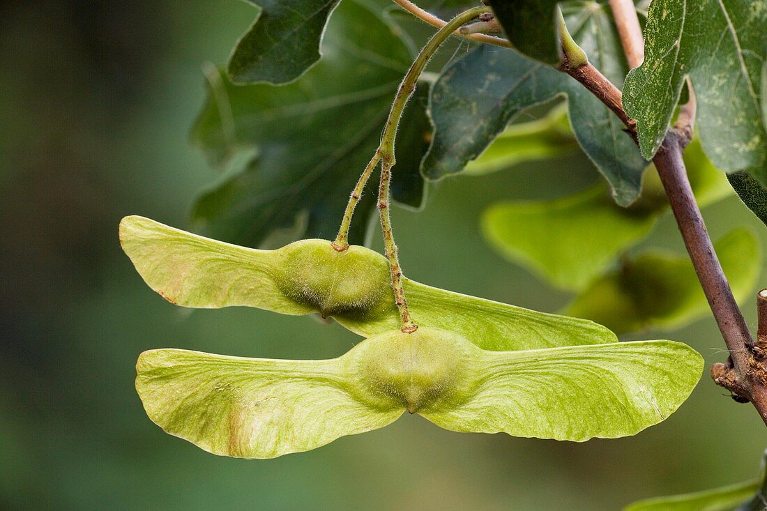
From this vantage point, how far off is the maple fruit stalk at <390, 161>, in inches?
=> ~4.9 inches
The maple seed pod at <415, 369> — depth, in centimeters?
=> ~11.5 centimeters
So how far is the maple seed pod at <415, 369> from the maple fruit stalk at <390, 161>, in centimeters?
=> ~2.3 centimeters
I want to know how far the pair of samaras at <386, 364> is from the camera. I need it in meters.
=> ~0.116 meters
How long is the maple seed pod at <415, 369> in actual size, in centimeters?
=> ~1.2 centimeters
